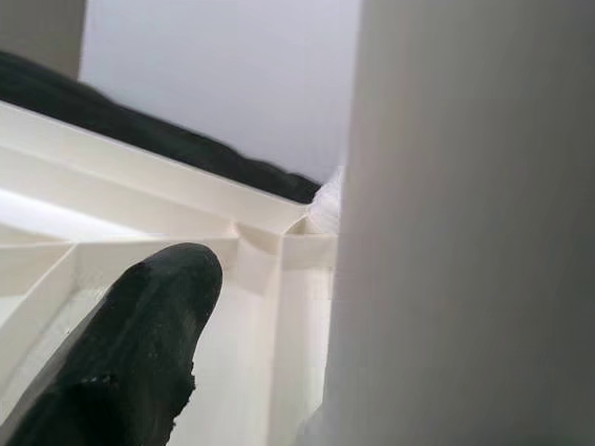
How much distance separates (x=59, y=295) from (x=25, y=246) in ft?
0.143

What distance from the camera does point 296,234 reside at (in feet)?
0.981

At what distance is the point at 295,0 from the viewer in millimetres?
370

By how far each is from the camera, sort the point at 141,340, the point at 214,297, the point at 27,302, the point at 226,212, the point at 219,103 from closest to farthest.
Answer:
the point at 141,340
the point at 214,297
the point at 27,302
the point at 226,212
the point at 219,103

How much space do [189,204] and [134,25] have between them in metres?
0.221

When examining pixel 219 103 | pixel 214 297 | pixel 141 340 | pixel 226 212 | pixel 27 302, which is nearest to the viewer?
pixel 141 340

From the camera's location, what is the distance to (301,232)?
1.002 ft

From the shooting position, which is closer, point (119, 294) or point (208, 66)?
point (119, 294)

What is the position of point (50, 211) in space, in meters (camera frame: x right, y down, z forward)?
(-0.143, -0.007, 0.249)

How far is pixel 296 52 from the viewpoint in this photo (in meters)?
0.387

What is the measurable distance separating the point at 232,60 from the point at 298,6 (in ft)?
0.256

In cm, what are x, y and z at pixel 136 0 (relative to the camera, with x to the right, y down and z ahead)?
(-14.9, -20.7, 39.1)

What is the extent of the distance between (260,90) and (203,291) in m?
0.348

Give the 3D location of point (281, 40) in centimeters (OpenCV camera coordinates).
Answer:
(-1.4, -16.7, 38.5)

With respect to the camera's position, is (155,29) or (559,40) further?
(155,29)

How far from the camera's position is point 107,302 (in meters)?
0.073

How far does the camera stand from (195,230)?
278 millimetres

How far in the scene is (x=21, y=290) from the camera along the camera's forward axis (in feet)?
0.624

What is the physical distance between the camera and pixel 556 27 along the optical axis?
0.103 m

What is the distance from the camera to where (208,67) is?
405 millimetres

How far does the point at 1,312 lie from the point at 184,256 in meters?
0.132

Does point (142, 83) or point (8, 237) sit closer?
point (8, 237)

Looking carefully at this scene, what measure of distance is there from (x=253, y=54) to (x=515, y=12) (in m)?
0.305
